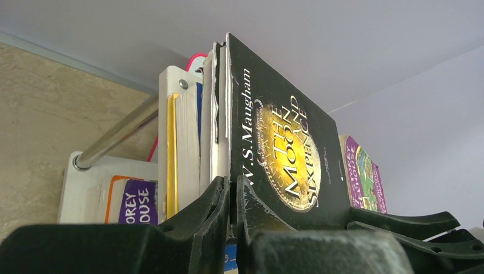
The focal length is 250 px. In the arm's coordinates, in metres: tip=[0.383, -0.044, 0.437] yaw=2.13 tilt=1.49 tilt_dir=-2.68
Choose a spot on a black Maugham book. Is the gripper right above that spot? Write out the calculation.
Black Maugham book: at (286, 150)
Going straight down, the gripper lands at: (35, 260)
Error right in the picture: about 0.055 m
Error up in the picture: about 0.045 m
Picture right, in the arm's axes = (cos(yaw), sin(yaw)) = (cos(2.13), sin(2.13)) = (-0.531, 0.848)
Picture up, in the arm's axes = (-sin(yaw), cos(yaw)) = (-0.848, -0.531)
Move = error right * picture right + error up * picture up = 0.055 * (-0.531, 0.848) + 0.045 * (-0.848, -0.531) = (-0.067, 0.023) m
Target = tip + move = (0.383, -0.044) + (-0.067, 0.023) = (0.316, -0.021) m
Length of the move = sqrt((-0.067)^2 + 0.023^2) = 0.071 m
Lined up (within 0.02 m)? 0.071 >= 0.02, so no
